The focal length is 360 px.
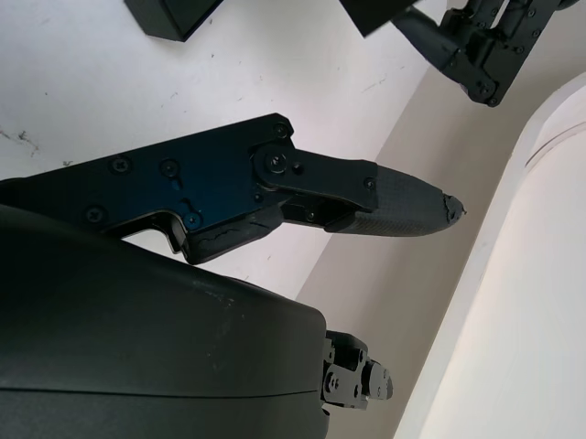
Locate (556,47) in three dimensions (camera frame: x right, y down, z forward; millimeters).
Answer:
(668, -454, 931)

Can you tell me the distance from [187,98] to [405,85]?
589 mm

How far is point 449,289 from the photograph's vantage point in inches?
30.45

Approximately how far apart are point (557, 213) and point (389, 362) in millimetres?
530

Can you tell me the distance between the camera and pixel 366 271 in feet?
2.581

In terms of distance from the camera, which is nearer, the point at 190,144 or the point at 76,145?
the point at 190,144

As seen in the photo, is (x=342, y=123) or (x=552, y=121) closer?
(x=342, y=123)

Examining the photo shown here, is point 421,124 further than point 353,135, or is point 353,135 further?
point 421,124

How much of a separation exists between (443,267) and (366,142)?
33.0 centimetres

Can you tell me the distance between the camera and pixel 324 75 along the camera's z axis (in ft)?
1.516

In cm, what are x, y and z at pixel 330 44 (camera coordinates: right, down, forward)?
(3.8, -22.0, 44.6)

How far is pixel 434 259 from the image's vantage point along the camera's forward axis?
799 mm

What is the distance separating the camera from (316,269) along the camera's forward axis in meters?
0.779

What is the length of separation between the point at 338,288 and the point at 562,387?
46.0 cm

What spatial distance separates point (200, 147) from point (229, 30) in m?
0.270

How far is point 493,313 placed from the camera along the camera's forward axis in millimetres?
776

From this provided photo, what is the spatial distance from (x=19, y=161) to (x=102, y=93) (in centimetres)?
6.6

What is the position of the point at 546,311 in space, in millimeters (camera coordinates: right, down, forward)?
(515, 190, 747)

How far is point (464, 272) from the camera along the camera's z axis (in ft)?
2.238

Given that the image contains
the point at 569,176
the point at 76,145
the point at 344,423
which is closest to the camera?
the point at 76,145

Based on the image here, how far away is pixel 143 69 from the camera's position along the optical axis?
25.6 cm

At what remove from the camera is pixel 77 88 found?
225 mm

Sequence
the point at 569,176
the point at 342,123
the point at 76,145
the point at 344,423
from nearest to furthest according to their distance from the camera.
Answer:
1. the point at 76,145
2. the point at 342,123
3. the point at 344,423
4. the point at 569,176
